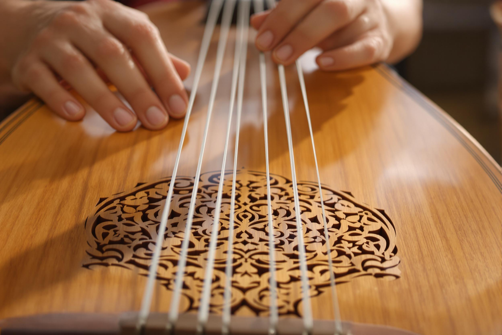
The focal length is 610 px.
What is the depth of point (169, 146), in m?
0.298
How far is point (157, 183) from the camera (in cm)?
27.2
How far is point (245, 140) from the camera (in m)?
0.303
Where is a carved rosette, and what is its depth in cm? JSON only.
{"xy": [251, 263], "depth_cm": 23.1}
